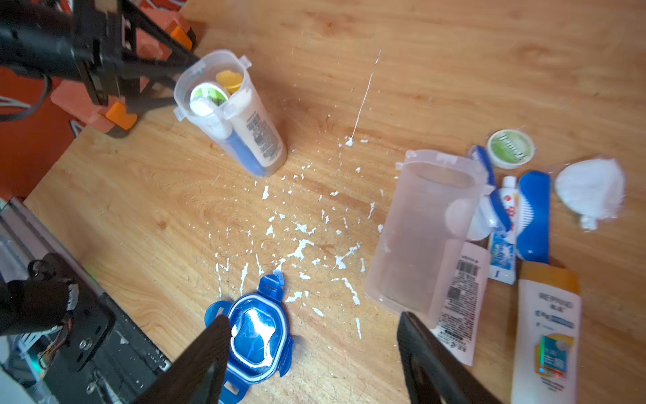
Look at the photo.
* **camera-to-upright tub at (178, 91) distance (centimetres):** 23.3
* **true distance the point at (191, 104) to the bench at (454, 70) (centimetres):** 35.4
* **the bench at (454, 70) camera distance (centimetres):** 33.0
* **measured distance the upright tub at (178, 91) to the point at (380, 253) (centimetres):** 27.2
